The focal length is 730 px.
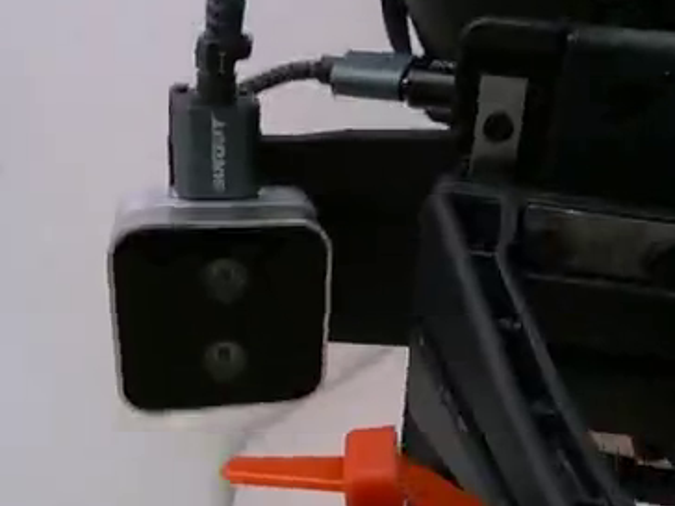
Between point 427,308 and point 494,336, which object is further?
point 427,308

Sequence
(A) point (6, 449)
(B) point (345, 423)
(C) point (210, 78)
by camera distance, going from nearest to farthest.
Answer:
(C) point (210, 78) < (A) point (6, 449) < (B) point (345, 423)

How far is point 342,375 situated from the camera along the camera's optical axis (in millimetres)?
983

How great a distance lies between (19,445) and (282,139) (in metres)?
0.606

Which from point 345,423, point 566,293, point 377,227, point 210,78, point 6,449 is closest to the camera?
point 566,293

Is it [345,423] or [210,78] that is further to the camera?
[345,423]

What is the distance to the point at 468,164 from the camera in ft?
0.471

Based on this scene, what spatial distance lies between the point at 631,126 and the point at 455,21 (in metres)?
0.085

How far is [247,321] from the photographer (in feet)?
0.479

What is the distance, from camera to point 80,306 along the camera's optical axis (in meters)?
0.889

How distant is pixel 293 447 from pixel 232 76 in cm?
81.4

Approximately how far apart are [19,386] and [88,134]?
1.027 ft

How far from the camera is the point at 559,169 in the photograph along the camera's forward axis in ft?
0.438

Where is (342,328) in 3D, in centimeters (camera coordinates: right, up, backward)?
(0.1, -1.8, -17.0)

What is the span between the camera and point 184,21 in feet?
2.750

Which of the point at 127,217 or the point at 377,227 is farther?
the point at 377,227

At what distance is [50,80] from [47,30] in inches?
2.15

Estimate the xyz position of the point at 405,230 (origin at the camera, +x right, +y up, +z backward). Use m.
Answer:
(0.015, 0.005, -0.160)

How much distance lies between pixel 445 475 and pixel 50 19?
823mm

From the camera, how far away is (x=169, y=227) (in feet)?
0.450

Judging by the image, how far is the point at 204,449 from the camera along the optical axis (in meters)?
0.932

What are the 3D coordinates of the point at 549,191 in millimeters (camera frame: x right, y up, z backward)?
(38, 11, -128)

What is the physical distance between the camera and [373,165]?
15.6 centimetres
